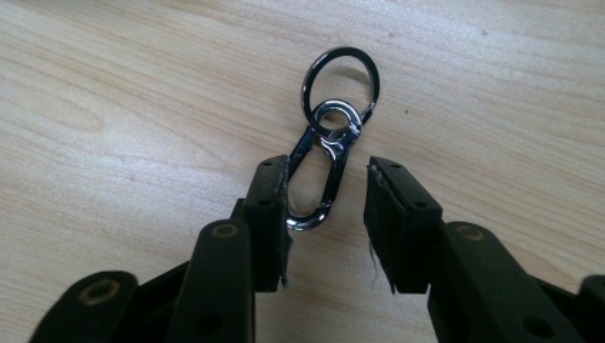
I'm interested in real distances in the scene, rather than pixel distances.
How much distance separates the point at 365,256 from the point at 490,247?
0.199 feet

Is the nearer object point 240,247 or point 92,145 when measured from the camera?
point 240,247

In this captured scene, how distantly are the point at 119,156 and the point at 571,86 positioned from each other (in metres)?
0.167

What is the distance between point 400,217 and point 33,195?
0.134 m

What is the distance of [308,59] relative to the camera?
4.35 inches

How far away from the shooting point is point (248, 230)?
69mm

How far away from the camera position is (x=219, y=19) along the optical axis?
10.9cm

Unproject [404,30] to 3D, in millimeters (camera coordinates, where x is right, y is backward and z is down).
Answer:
(36, -109, -49)

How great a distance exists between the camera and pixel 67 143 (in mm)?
116

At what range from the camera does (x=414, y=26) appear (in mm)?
108

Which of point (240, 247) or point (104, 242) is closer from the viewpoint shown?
point (240, 247)

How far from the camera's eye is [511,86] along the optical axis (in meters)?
0.111

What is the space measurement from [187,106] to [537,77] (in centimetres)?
12.6

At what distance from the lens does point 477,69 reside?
11.0cm

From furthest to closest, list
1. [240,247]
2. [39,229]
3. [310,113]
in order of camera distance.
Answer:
1. [39,229]
2. [310,113]
3. [240,247]

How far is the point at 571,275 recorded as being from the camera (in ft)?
0.397

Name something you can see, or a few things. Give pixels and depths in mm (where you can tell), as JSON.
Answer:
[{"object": "dark key ring", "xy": [341, 82]}, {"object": "silver carabiner clip", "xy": [318, 177], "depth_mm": 116}]

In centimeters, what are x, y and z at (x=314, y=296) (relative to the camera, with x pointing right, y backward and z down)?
(0.5, -12.3, 5.0)
